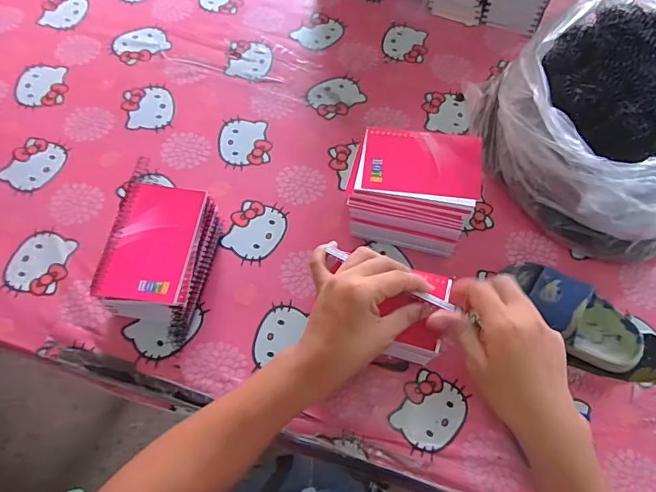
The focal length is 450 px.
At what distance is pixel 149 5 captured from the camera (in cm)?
78.7

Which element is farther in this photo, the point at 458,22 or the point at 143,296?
the point at 458,22

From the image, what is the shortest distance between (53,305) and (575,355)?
606 millimetres

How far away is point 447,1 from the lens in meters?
0.734

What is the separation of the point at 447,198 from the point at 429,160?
49mm

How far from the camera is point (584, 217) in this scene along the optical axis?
19.50 inches

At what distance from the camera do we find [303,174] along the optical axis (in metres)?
0.633

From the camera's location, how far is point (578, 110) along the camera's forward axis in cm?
47.6

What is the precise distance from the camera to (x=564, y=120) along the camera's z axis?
1.529 ft

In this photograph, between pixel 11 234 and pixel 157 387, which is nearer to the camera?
pixel 157 387

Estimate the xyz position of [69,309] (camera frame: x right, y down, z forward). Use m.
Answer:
(-0.299, 0.073, 0.563)

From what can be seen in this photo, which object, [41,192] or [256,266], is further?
[41,192]

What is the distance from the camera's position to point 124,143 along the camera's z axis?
662 mm

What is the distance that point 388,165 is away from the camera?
496mm

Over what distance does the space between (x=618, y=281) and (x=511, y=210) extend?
16.1cm

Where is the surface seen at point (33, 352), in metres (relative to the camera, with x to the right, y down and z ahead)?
(-0.326, 0.119, 0.546)

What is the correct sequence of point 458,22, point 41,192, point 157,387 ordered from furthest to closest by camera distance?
1. point 458,22
2. point 41,192
3. point 157,387

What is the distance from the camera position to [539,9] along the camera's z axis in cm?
68.4

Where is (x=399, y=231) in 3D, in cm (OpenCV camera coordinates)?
(8.8, -1.8, 54.7)

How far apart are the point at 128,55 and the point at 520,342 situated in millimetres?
716

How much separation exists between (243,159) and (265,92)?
4.79 inches

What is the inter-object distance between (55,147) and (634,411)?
31.76 inches

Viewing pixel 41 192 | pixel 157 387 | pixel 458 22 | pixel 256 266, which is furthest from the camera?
pixel 458 22
